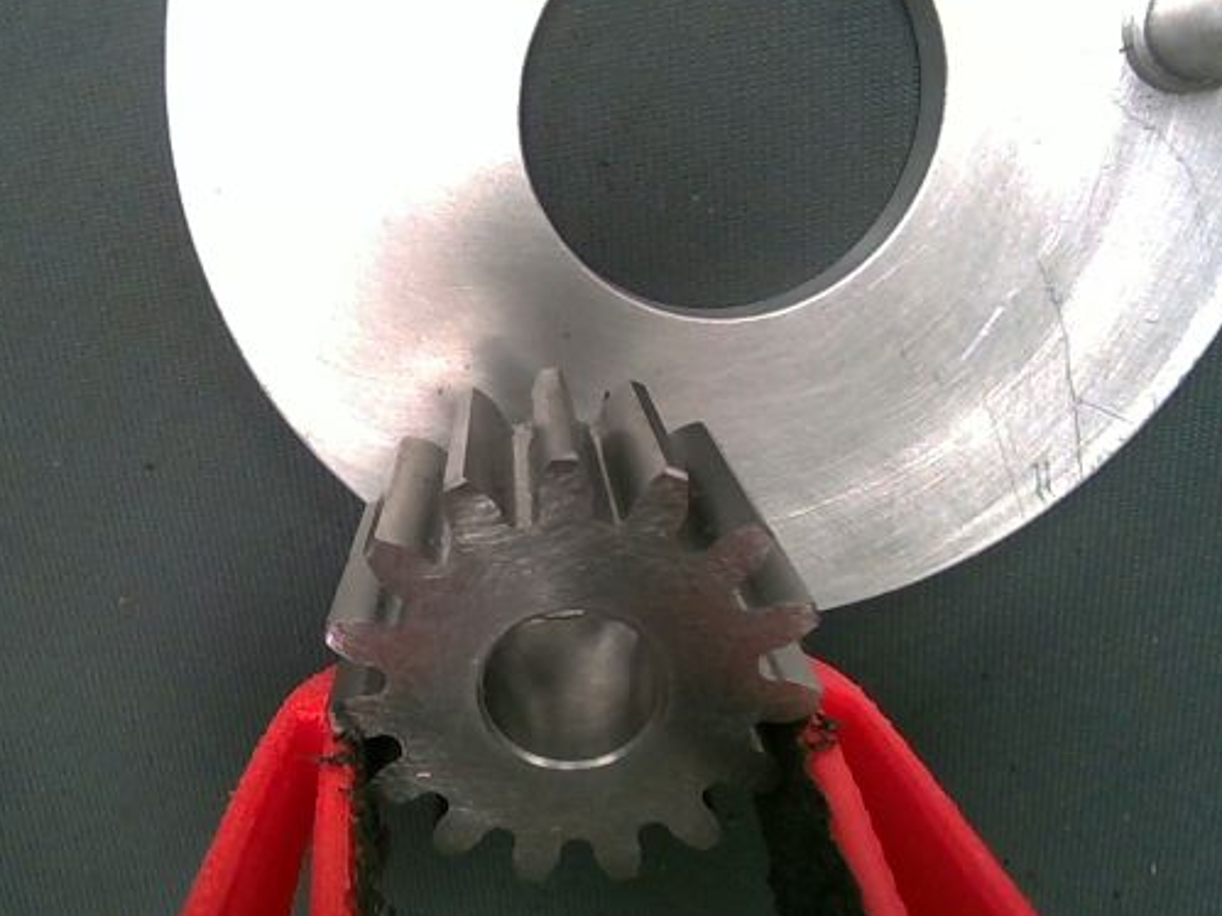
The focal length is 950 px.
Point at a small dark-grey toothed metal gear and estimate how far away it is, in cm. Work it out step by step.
Pixel: (574, 615)
Opposite edges: (395, 740), (757, 516)
Size in pixels = √((757 − 395)² + (740 − 516)²) = 426 px
Physical size ≈ 3.6 cm
Distance from the camera = focal length × physical size / size in pixels = 950 × 3.6 / 426 = 8.0 cm
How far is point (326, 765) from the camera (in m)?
0.078
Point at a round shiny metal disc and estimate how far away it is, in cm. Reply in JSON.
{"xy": [904, 407], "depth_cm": 12.3}
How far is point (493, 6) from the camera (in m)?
0.111
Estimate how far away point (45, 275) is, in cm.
12.7
